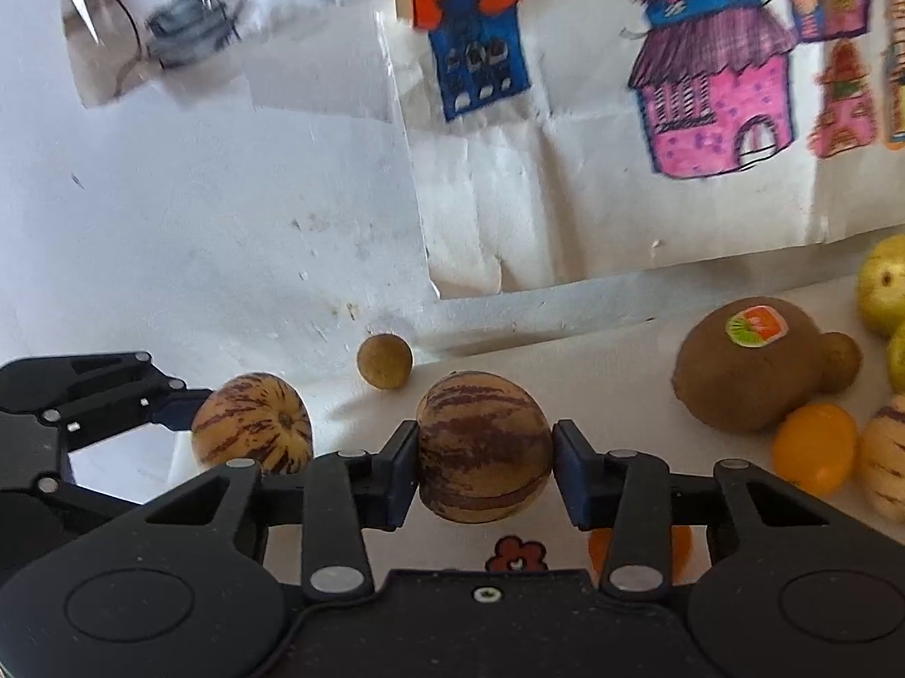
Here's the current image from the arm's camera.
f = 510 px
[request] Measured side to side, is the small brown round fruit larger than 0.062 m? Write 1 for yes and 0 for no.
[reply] 0
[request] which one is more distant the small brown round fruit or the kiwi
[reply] small brown round fruit
